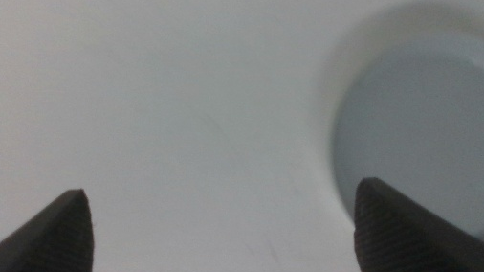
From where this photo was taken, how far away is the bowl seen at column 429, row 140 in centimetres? 35.3
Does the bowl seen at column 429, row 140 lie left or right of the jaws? right
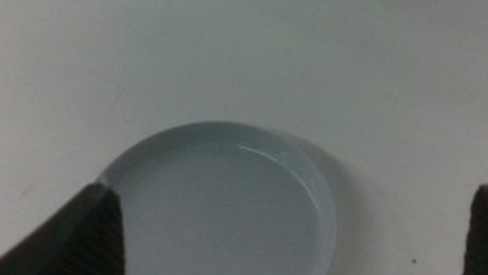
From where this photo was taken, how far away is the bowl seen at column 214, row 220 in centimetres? 50.3
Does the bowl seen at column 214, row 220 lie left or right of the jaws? left
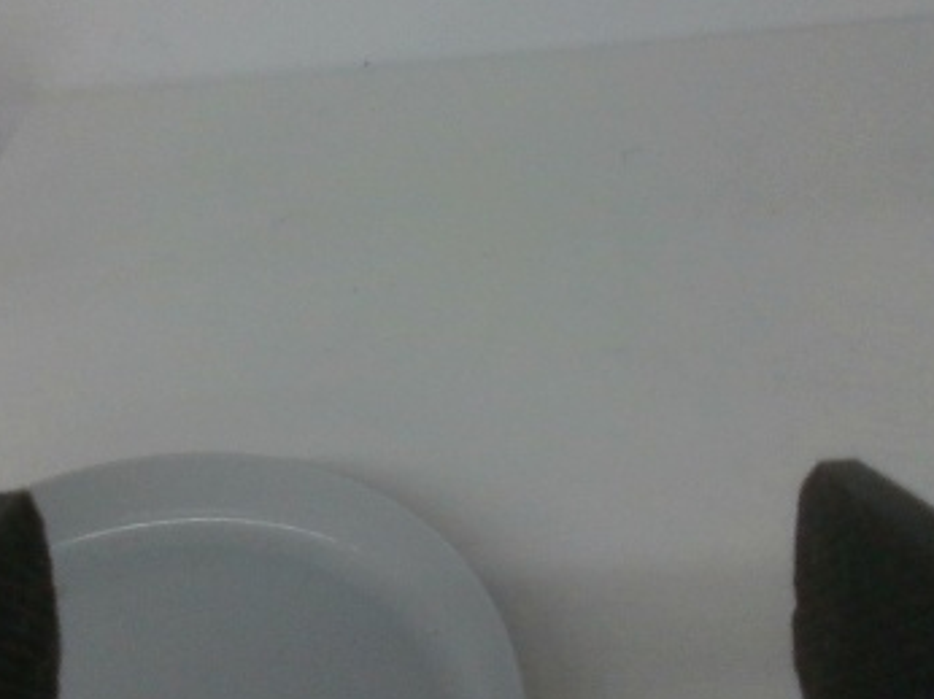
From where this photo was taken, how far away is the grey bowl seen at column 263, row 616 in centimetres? 31.4
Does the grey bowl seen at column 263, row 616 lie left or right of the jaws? left
